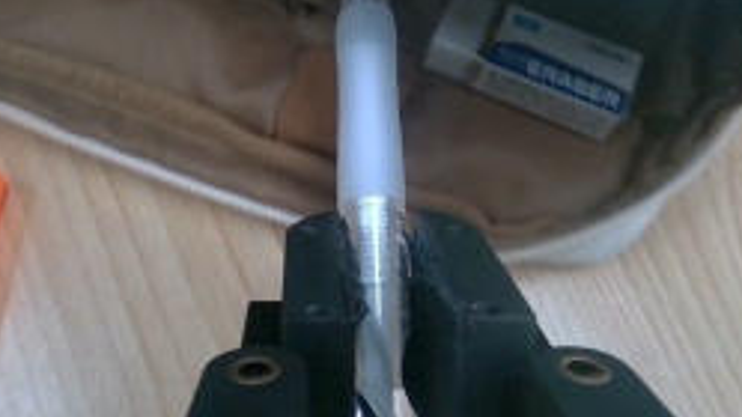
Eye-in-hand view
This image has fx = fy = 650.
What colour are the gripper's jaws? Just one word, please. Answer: Black
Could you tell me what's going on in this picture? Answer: A black gripper is holding a white and silver pen over an open pouch with a brown lining and an eraser inside, on a pale wooden surface.
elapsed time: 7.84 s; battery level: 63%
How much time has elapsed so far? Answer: The elapsed time is 7.84 s.
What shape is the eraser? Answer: A rectangular block
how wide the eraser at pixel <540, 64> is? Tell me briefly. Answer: About 1.9 cm.
